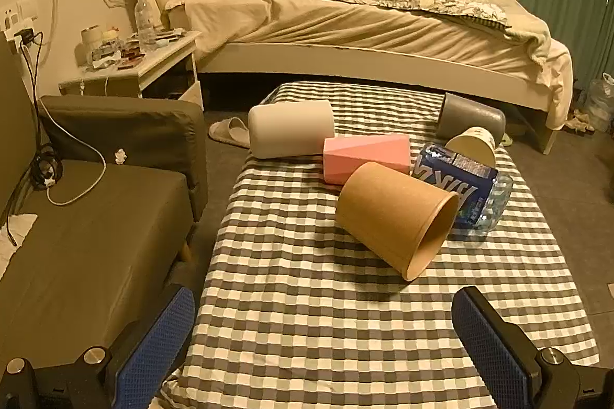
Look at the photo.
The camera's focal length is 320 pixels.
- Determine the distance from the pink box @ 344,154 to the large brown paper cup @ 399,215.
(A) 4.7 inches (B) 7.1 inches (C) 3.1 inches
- (A) 4.7 inches
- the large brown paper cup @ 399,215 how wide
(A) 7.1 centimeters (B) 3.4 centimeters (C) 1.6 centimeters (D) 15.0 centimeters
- (A) 7.1 centimeters
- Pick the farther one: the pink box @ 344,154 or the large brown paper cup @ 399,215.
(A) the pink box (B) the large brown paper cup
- (A) the pink box
